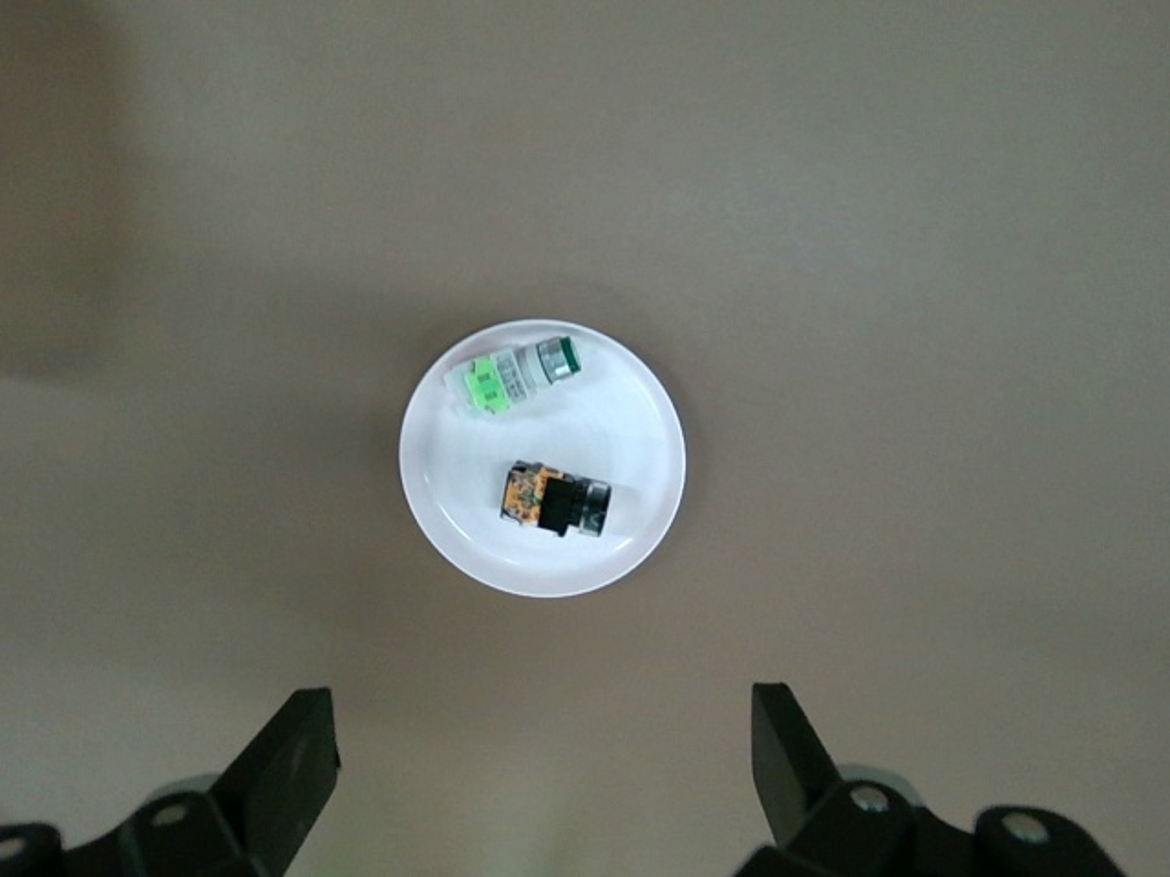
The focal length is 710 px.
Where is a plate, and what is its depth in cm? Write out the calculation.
Pixel: (604, 424)
Endpoints: (399, 458), (684, 458)
Span in pixels = 684 − 399 = 285 px
Physical span ≈ 18.4 cm
Distance = focal length × physical span / span in pixels = 710 × 18.4 / 285 = 45.8 cm
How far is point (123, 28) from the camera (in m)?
0.424
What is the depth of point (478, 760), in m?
0.530
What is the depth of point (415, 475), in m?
0.466
